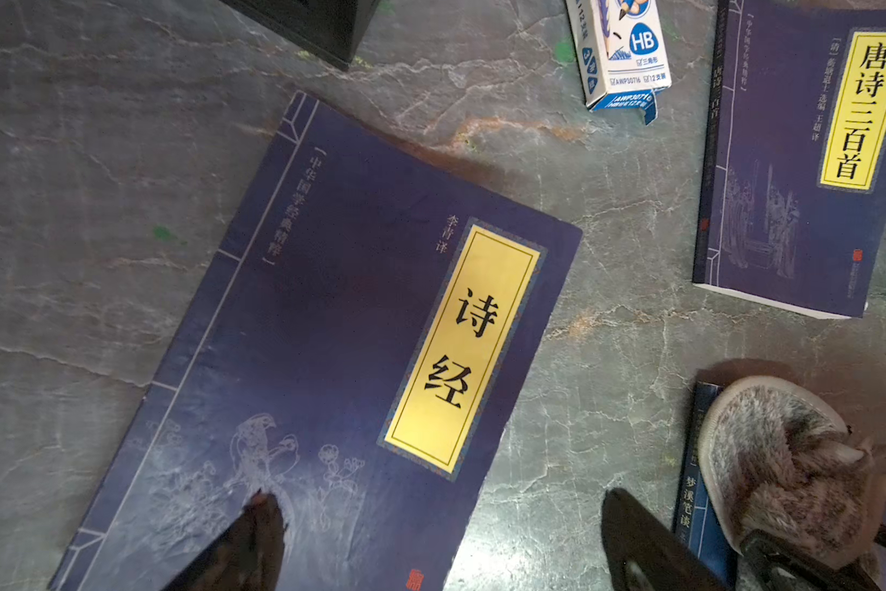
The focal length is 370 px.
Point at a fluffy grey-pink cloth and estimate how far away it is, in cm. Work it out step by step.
Position in the image: (781, 458)
Edge pixels: (780, 538), (817, 396)
Size in the image = sqrt((817 - 780)^2 + (538 - 396)^2) = 147 px
Real size ≈ 9.0 cm
Depth = focal length * real size / size in the image = 370 * 9.0 / 147 = 22.7 cm
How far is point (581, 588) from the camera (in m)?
0.199
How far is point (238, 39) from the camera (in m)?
0.151
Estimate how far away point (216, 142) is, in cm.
14.7
